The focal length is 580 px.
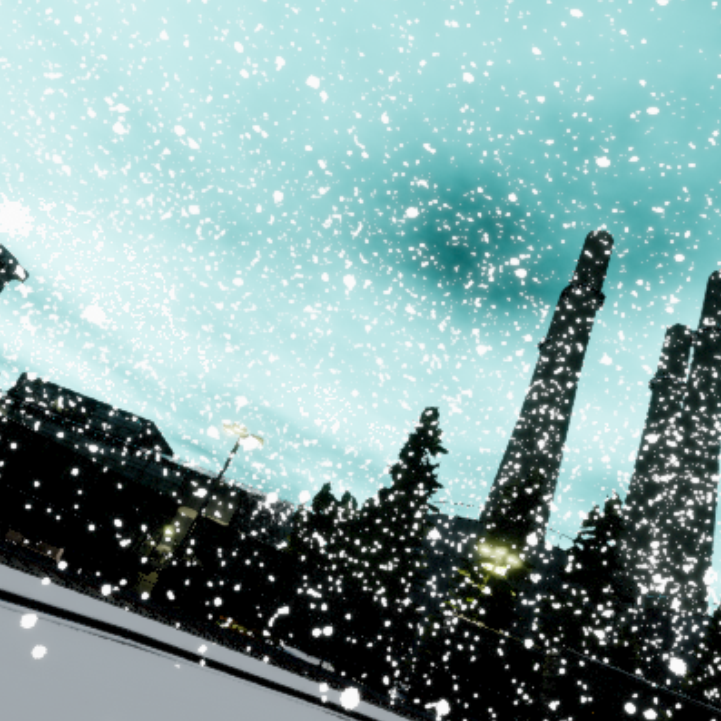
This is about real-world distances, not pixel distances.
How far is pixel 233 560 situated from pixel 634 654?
26469 mm

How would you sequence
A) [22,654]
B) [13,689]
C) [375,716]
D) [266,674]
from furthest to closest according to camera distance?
1. [375,716]
2. [266,674]
3. [22,654]
4. [13,689]

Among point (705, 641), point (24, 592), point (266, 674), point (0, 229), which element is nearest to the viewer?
point (0, 229)

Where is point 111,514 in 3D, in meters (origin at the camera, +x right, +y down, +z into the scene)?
(-10.44, 6.76, 25.91)

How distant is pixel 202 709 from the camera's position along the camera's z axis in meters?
9.46

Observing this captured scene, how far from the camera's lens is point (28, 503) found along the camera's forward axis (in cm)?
2425

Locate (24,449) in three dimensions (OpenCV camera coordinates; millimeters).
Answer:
(-13091, 3677, 24452)

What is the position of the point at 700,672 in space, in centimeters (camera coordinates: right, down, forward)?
(2309, 2131, 3626)

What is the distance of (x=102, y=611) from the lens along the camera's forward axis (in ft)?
51.2

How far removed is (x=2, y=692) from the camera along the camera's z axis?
6185 mm

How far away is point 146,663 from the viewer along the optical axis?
11816 mm

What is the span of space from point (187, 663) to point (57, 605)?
3.38m

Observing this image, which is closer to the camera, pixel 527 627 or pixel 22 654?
pixel 22 654

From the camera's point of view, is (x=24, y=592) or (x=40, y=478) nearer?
(x=24, y=592)

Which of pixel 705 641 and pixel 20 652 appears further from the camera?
pixel 705 641

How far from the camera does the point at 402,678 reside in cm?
2846

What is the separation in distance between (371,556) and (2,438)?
24.2 m

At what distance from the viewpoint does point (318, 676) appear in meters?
23.7

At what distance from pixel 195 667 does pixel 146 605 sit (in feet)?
29.4

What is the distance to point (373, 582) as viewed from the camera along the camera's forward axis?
126 feet

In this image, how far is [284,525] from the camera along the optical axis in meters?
49.0

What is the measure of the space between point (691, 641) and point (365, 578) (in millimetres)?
26474

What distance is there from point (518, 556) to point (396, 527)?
946 cm
